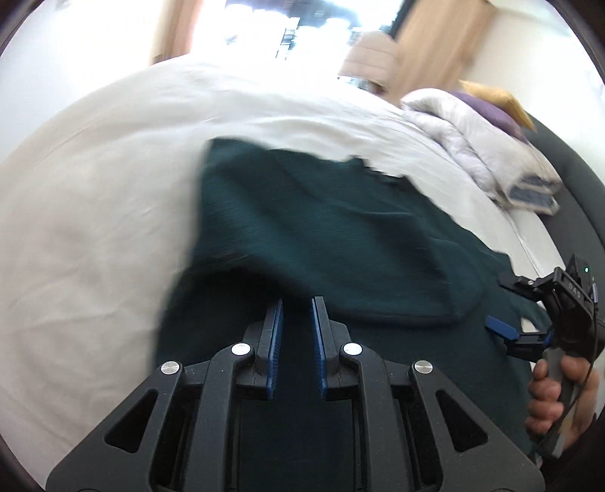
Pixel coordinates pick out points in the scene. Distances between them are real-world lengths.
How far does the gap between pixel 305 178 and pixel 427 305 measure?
16.5cm

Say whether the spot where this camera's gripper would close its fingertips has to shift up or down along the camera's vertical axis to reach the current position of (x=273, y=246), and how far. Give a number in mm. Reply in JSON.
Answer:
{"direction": "up", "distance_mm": 33}

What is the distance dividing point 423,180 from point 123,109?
23.34 inches

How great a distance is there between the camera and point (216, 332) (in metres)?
0.119

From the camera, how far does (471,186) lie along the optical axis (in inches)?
25.10

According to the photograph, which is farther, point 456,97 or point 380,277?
point 456,97

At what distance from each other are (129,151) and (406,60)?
2581 mm

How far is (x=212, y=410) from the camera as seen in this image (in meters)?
0.047

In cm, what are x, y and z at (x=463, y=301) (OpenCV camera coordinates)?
(16.4, 5.6, 18.2)

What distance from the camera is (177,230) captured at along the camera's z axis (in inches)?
6.88

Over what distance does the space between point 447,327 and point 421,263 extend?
6.5 centimetres

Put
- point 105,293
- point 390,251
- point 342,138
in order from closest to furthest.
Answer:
point 105,293 → point 390,251 → point 342,138

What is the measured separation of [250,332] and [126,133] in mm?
318

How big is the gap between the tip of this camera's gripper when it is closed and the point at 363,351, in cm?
6.3

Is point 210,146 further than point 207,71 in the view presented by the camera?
No

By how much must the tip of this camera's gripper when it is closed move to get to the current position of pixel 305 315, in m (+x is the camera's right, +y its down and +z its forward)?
(0.006, 0.008, 0.006)

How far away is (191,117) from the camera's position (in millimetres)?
293

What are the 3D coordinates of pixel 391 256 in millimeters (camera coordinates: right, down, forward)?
(82, 10, 188)

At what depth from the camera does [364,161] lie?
329 millimetres

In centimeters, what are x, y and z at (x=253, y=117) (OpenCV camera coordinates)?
(-7.1, -21.2, 34.4)

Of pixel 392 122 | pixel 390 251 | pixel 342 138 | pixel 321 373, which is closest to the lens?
pixel 321 373

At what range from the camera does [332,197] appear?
222mm

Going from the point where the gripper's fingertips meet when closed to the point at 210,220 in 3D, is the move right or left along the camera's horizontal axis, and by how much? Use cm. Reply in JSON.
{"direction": "left", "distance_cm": 5.8}

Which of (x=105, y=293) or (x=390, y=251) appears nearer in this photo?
(x=105, y=293)

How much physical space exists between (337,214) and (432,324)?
0.416 feet

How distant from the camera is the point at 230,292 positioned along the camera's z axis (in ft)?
0.451

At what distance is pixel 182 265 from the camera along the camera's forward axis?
0.520 ft
